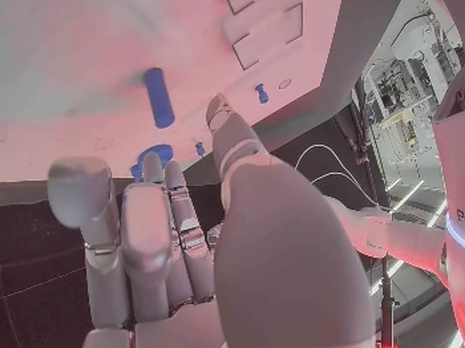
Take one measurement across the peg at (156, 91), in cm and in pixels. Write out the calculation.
Real size ≈ 4.6 cm
Endpoints: (151, 68), (166, 127)
Apparent size = sqrt((166 - 151)^2 + (127 - 68)^2) = 61 px
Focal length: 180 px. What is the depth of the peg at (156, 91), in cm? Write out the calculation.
Depth = focal length * real size / apparent size = 180 * 4.6 / 61 = 13.6 cm
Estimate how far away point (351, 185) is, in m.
0.682
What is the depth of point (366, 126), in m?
0.581
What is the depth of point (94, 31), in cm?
8.0
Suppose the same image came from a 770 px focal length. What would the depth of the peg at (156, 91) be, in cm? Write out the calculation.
Depth = focal length * real size / apparent size = 770 * 4.6 / 61 = 58.1 cm
